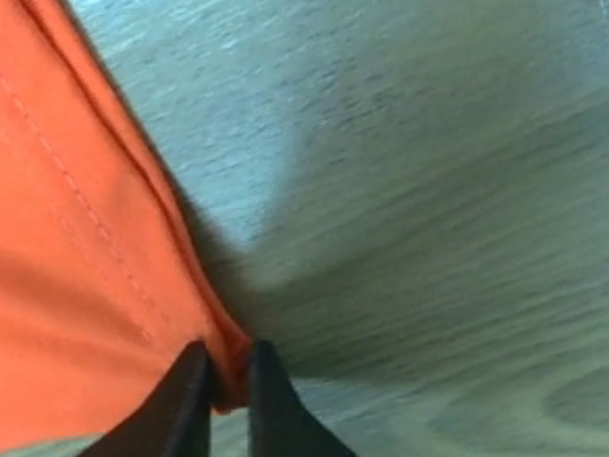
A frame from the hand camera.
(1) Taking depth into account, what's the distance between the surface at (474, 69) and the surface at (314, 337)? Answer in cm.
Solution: Roughly 5.6 centimetres.
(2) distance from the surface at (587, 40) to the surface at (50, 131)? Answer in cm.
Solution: I get 8.5 centimetres.
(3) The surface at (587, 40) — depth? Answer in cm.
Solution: I'd say 11.2 centimetres.
